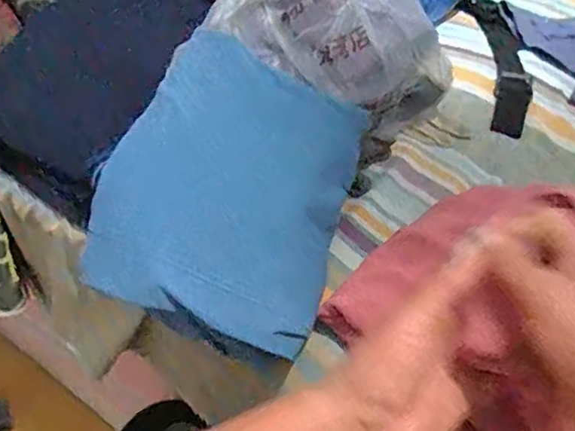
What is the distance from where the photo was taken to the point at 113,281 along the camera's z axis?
47.7 cm

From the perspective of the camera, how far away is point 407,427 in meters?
0.322

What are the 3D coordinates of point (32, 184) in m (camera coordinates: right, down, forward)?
(-0.262, -0.031, 0.620)

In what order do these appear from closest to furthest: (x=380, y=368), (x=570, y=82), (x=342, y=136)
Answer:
(x=380, y=368) < (x=342, y=136) < (x=570, y=82)

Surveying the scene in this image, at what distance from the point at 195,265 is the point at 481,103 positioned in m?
0.468

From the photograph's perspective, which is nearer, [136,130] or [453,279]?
[453,279]

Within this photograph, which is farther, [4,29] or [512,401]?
[4,29]

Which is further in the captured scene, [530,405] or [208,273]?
[208,273]

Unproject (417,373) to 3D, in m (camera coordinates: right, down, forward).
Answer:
(0.071, 0.086, 0.324)

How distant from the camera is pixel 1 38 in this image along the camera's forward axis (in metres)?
0.732

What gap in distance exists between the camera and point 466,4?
97.2 centimetres

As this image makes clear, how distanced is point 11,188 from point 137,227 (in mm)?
214

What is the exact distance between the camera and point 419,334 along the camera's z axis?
1.053ft

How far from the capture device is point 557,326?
0.304 meters

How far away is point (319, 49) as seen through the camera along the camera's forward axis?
0.605 metres

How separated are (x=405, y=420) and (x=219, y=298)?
0.621ft

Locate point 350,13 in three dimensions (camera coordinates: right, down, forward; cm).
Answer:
(6.3, -20.3, 59.8)

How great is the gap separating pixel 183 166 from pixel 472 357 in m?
0.289

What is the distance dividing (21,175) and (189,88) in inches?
8.18

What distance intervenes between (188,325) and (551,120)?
1.733ft

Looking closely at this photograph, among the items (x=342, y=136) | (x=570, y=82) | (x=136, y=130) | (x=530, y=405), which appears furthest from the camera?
(x=570, y=82)

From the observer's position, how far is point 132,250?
48.4 centimetres

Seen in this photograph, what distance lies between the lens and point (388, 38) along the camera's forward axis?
0.628 metres
